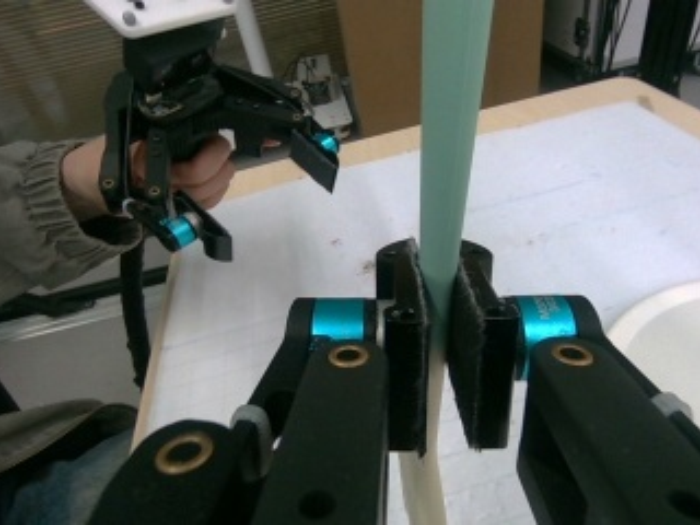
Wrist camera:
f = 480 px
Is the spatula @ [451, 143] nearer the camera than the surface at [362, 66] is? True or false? true
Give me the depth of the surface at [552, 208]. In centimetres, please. 39.5 cm
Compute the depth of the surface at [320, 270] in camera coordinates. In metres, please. 0.394 m
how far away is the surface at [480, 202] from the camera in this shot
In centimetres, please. 42.2 cm
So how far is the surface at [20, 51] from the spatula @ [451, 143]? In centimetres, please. 276.7 cm
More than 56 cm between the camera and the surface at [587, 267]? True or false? false
